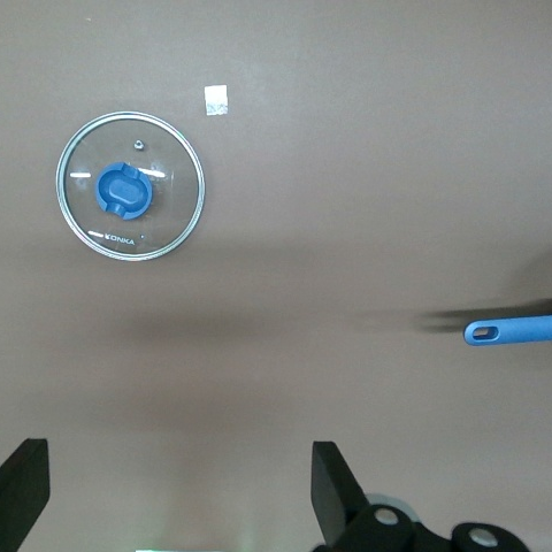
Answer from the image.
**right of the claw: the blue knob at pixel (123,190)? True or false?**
false

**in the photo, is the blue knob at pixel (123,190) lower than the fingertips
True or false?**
False.

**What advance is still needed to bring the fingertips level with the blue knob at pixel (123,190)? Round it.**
33 cm.

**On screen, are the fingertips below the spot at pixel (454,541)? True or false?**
False.

